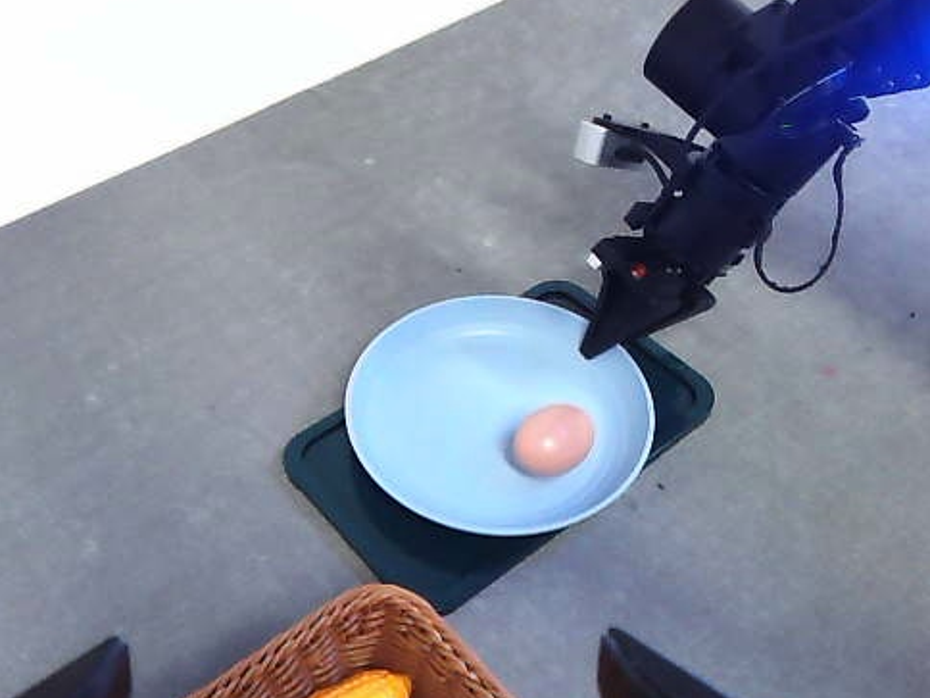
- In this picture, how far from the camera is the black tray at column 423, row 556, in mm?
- Approx. 547 mm
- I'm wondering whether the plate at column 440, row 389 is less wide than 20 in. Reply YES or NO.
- YES
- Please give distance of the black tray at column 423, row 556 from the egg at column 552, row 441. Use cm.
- Approx. 11 cm
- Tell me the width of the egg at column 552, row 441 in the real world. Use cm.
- Approx. 5 cm
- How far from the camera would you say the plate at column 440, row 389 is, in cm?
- Approx. 63 cm
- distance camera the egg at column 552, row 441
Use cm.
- Approx. 57 cm
